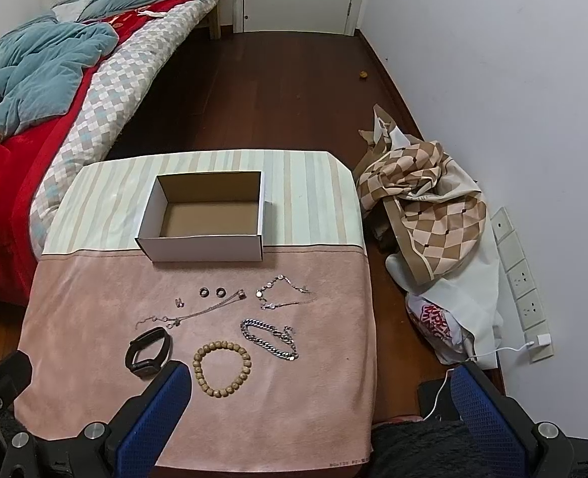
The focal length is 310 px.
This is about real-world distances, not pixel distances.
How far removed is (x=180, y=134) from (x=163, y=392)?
139.6cm

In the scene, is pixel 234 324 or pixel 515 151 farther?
pixel 515 151

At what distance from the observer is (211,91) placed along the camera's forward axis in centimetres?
149.0

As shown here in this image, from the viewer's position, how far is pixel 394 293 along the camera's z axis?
914 mm

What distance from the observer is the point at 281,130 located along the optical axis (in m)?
1.32

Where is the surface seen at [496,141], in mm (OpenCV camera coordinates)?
(591, -313, 751)

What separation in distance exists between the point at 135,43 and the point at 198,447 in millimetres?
1231

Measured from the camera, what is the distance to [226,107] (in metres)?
1.40

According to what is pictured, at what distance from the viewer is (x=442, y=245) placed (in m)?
0.77

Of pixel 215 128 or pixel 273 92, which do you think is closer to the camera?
pixel 215 128

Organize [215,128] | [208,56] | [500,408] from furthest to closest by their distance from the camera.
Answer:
[208,56] > [215,128] > [500,408]

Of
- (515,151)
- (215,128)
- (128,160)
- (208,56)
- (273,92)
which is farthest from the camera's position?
(208,56)

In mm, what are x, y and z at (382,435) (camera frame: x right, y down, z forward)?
(134, 304, 398)

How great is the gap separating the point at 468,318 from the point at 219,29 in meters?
2.39

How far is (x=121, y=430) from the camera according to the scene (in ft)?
0.21

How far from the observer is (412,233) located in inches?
31.26

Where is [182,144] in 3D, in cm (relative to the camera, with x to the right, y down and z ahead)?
(-48.4, -41.5, 124.7)

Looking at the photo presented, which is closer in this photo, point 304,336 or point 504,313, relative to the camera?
point 304,336

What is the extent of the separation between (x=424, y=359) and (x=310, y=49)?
1983 millimetres

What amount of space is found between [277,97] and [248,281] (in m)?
1.28

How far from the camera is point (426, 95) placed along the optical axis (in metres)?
1.17

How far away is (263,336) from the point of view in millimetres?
398

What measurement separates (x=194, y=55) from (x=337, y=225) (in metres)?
1.92
